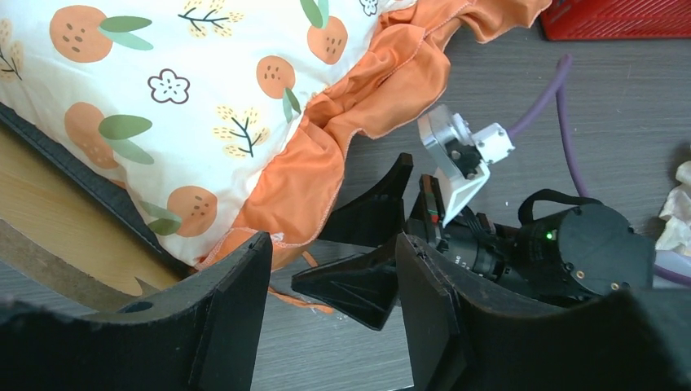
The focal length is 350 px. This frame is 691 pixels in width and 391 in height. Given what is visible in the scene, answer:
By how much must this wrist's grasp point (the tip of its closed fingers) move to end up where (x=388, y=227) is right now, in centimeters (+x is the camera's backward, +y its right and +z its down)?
(-18.8, 4.4, 1.2)

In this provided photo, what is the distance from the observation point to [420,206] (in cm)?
25.7

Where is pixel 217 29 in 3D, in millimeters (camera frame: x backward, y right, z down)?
(-236, -87, -112)

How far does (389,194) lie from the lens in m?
0.31

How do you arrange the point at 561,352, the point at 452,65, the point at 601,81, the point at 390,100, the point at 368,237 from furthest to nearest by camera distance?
1. the point at 601,81
2. the point at 452,65
3. the point at 368,237
4. the point at 390,100
5. the point at 561,352

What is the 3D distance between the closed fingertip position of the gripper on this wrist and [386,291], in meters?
0.13

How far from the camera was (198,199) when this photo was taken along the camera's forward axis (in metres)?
0.24

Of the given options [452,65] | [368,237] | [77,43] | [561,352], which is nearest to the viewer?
[561,352]

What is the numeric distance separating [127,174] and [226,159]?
0.06 metres

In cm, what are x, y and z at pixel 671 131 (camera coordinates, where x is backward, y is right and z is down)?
(-55.8, 52.2, -10.4)

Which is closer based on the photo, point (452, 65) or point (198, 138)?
point (198, 138)

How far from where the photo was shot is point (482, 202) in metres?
0.45

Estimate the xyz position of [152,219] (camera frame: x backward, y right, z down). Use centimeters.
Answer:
(-23.2, -12.8, 1.6)

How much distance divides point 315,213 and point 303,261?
0.13 m

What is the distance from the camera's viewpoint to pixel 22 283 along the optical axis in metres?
0.31

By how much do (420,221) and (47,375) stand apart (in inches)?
8.50

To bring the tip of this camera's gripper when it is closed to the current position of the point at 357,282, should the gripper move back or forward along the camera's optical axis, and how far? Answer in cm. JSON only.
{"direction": "forward", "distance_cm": 11.5}

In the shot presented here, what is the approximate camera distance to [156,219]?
0.759ft

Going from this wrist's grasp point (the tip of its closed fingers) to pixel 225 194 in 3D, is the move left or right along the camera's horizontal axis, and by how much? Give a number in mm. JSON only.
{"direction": "left", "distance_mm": 82}

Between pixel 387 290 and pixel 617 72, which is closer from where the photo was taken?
pixel 387 290

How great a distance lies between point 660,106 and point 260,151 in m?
0.66

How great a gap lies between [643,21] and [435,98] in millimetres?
422

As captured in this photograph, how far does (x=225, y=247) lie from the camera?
0.24 m

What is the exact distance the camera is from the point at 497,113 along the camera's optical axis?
481 mm

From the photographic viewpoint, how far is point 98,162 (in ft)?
0.75

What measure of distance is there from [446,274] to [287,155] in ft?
0.67

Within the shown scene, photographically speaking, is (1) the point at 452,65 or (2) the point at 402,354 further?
(1) the point at 452,65
